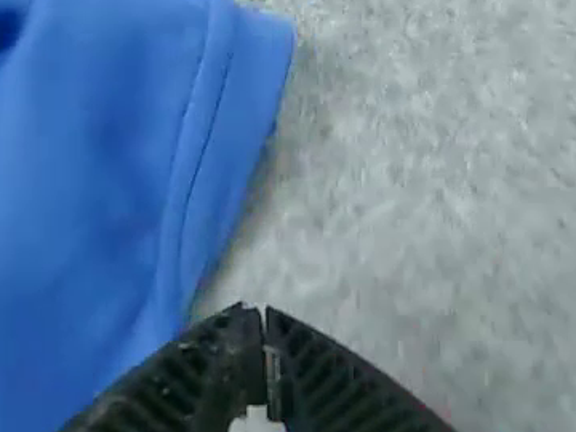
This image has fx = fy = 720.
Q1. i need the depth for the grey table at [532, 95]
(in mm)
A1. 231 millimeters

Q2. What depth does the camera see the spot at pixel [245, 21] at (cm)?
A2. 19.7 centimeters

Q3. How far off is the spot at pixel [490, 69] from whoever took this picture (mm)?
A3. 227 millimeters

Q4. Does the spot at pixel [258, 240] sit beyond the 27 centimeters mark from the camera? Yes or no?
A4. No

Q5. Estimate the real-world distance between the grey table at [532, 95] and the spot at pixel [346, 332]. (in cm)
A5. 9.6 centimeters

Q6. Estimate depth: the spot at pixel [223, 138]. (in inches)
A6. 7.7 inches

